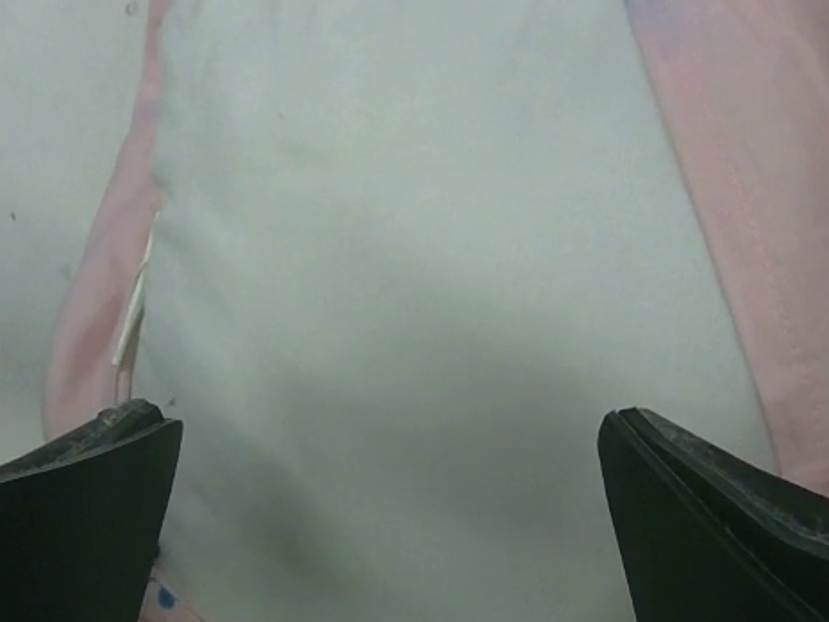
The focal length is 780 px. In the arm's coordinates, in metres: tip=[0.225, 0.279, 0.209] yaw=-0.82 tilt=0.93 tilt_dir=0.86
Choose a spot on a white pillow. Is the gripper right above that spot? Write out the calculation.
White pillow: at (435, 288)
Spot straight below the gripper: (450, 382)
Error right in the image ≈ -0.006 m
Error up in the image ≈ 0.039 m
Image right, in the arm's axes = (cos(yaw), sin(yaw)) = (cos(-0.82), sin(-0.82)) = (0.682, -0.731)
Image up, in the arm's axes = (-sin(yaw), cos(yaw)) = (0.731, 0.682)
Move = error right × image right + error up × image up = -0.006 × (0.682, -0.731) + 0.039 × (0.731, 0.682) = (0.024, 0.031) m
New position = tip + move = (0.225, 0.279) + (0.024, 0.031) = (0.249, 0.310) m
Length of the move = √(0.024² + 0.031²) = 0.039 m
Lined up (within 0.02 m)? 0.039 ≥ 0.02, so no
